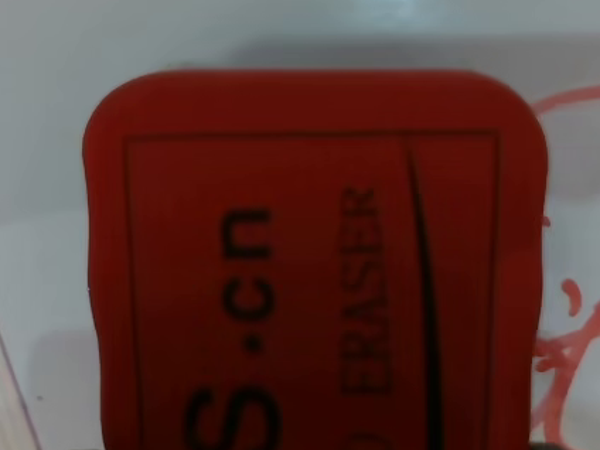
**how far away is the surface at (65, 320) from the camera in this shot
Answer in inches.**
6.9 in

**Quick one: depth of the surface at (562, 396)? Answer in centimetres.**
17.7 cm

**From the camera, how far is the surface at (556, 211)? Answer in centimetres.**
16.9 cm

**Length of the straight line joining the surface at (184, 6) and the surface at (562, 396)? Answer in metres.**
0.108 m

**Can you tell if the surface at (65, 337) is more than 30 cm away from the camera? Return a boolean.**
false

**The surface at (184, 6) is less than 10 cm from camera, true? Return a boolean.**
false

